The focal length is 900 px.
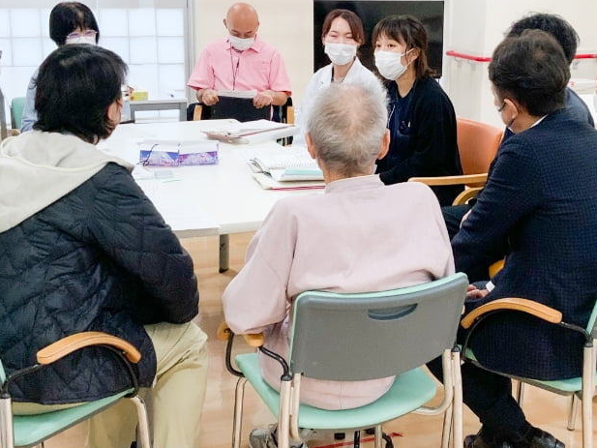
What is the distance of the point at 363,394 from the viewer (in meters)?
2.14

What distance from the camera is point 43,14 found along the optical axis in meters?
5.89

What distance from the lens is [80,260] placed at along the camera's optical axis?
6.87 ft

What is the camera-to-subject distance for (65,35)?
4350mm

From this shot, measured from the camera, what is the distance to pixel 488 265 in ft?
8.97

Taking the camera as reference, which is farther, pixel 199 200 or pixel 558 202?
pixel 199 200

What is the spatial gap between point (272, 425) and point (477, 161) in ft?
5.10

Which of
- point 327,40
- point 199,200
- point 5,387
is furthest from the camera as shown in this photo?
point 327,40

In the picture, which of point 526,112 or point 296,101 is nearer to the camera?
point 526,112

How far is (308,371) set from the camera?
199 centimetres

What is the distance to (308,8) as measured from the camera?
648cm

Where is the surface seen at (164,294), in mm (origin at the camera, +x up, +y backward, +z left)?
(-173, -2192, 326)

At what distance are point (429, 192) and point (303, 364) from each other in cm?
52

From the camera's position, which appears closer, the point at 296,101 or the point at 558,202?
the point at 558,202

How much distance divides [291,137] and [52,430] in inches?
116

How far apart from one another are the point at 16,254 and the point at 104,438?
78 cm

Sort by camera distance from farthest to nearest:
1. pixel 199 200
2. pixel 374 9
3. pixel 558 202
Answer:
pixel 374 9
pixel 199 200
pixel 558 202

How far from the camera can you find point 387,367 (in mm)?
2015

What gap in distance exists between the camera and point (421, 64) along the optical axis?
3606 millimetres

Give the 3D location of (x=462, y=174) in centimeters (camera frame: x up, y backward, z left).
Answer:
(21, -374, -68)

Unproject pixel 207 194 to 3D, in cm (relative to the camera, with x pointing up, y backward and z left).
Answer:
(10, -300, 30)

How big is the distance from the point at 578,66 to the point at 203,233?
5.20 metres

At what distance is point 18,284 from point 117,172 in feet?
1.12
